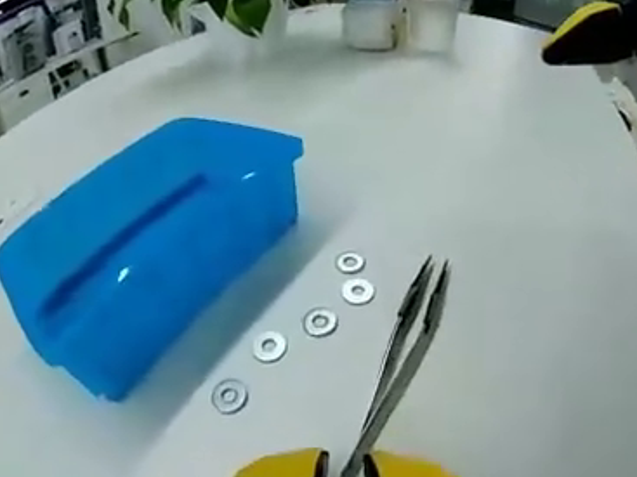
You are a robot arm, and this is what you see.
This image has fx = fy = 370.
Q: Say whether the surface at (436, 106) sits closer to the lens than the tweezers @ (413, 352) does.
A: no
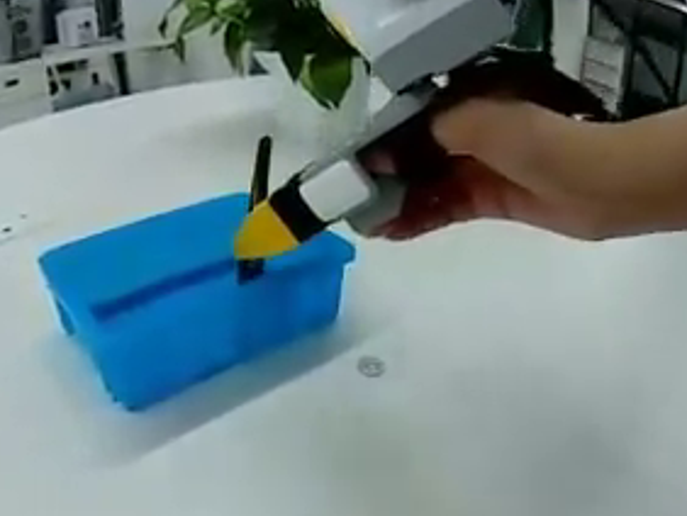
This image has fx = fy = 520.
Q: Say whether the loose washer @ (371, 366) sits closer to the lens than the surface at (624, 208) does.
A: no
